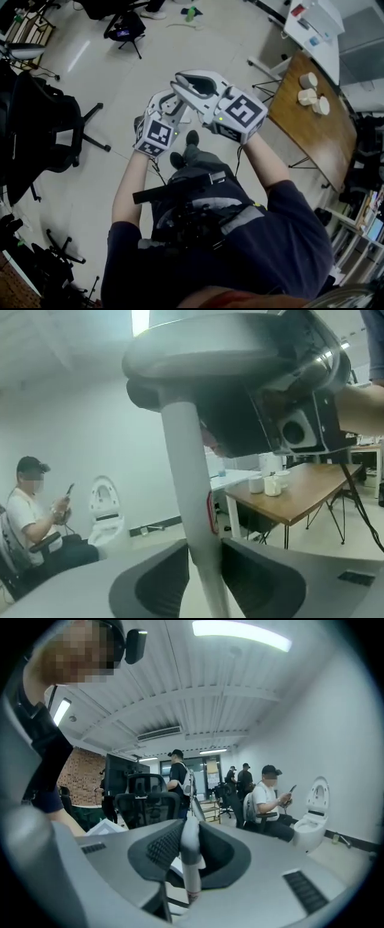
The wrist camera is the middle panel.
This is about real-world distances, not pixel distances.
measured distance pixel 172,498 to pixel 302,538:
1787 mm
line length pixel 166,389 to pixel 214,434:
53 mm
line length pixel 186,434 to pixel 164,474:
2003 mm
